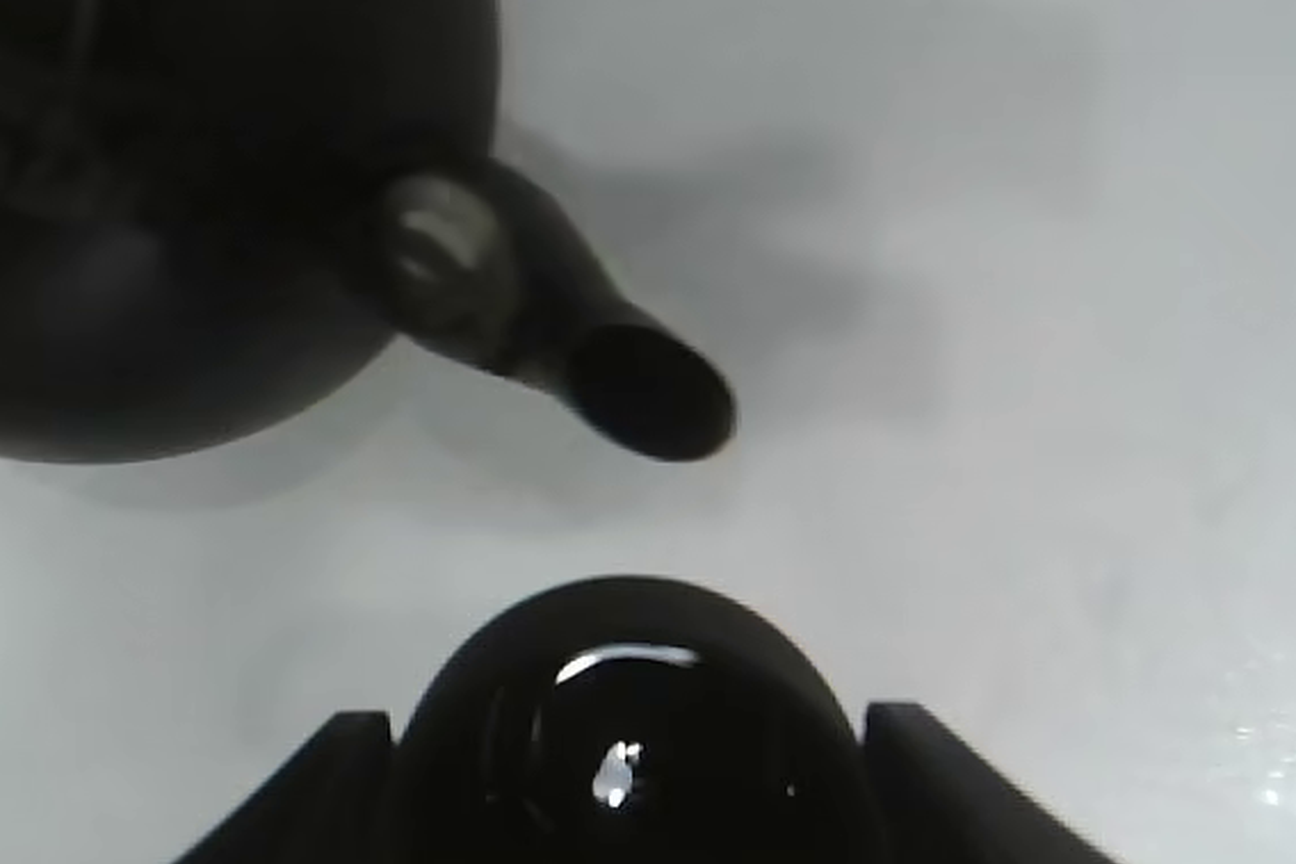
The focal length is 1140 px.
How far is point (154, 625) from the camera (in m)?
0.236
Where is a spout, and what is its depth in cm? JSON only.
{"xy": [491, 281], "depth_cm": 12.5}
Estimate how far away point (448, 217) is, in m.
0.128
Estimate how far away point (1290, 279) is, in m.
0.189
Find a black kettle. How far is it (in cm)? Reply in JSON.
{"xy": [167, 197], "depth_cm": 12.6}
